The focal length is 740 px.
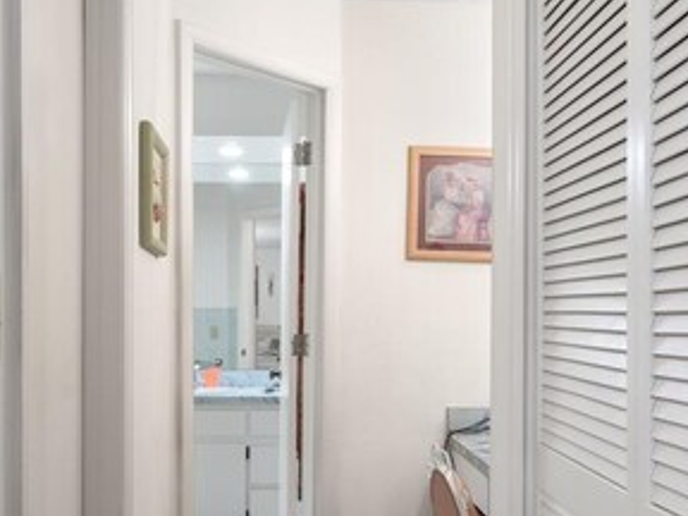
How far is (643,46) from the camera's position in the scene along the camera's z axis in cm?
106

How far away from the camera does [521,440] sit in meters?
1.46

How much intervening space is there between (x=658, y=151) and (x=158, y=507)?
1683mm

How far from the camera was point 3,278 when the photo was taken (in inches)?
40.4

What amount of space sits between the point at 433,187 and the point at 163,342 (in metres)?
1.34

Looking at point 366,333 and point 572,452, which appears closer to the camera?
point 572,452

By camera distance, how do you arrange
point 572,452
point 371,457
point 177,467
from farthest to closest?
point 371,457 → point 177,467 → point 572,452

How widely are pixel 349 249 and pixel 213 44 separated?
0.93m

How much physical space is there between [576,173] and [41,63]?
986 millimetres

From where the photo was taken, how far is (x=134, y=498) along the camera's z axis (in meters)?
1.75

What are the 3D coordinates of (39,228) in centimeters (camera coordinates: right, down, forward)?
(-56, -5, 137)

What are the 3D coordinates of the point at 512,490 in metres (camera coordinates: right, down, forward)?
(0.34, 0.48, 1.48)

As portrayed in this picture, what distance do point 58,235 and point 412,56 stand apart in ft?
6.35

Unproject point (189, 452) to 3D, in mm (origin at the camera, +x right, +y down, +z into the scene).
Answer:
(-511, 648, 2409)

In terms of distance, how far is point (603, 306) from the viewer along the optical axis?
118 centimetres

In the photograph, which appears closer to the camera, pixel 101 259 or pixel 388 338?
pixel 101 259

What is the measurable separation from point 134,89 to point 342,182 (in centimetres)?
125

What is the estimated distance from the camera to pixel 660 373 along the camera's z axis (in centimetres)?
97

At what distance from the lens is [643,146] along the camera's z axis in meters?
1.05

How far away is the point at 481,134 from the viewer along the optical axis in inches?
122

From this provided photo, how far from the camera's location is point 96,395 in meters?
1.67

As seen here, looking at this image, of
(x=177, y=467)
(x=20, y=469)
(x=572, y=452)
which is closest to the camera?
(x=20, y=469)

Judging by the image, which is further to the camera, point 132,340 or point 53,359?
point 132,340
